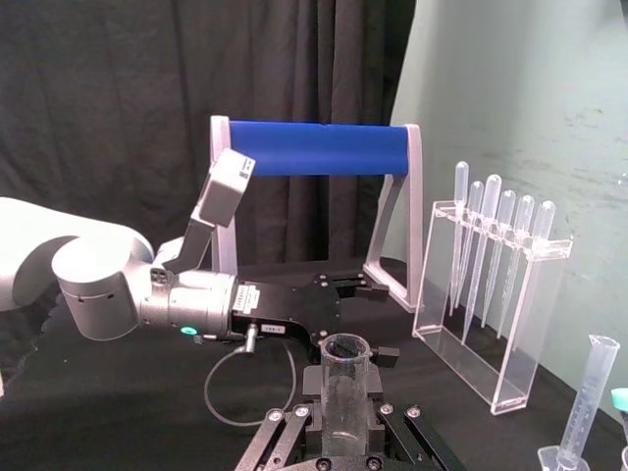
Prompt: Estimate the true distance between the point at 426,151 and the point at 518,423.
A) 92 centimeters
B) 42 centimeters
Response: A

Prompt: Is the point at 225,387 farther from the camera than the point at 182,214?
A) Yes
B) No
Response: B

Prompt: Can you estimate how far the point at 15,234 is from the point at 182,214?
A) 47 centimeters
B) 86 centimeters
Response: B

